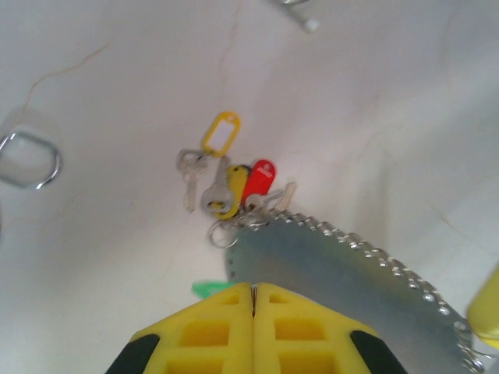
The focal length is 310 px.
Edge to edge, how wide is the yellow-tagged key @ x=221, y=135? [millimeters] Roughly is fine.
about 23 millimetres
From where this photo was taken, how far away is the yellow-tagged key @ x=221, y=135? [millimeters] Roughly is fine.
about 272 millimetres
